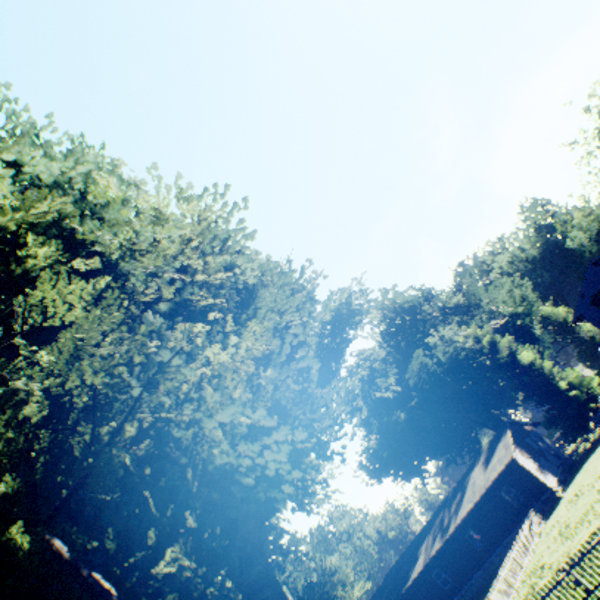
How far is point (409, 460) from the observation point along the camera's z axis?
50.2 m

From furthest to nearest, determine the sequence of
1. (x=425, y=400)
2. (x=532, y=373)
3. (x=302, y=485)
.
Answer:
(x=425, y=400) > (x=532, y=373) > (x=302, y=485)

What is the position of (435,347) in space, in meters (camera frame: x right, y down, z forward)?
(15.83, 5.57, 53.00)

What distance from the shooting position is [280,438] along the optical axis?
1598 cm

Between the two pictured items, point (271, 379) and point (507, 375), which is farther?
point (507, 375)

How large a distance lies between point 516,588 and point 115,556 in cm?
2109

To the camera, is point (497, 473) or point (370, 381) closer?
point (497, 473)

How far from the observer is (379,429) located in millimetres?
51453

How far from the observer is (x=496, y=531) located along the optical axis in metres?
35.6

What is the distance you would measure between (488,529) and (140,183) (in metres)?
36.7

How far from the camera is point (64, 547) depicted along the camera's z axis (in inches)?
427

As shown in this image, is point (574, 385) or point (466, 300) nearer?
point (574, 385)

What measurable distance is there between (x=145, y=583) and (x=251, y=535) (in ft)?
46.0

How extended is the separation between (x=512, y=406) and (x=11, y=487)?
59.5 m

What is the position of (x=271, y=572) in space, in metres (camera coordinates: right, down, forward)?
(-1.46, 15.27, 25.66)

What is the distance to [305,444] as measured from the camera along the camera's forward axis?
81.7ft

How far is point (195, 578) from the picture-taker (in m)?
14.4

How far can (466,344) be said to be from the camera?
47939 millimetres

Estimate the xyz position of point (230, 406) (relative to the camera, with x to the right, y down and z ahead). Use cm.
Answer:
(-204, 328, 1440)

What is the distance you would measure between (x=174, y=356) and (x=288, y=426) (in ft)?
15.8

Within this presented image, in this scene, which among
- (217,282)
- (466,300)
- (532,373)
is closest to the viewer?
(217,282)

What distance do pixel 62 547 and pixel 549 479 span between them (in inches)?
1388

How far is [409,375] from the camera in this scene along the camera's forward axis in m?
50.7
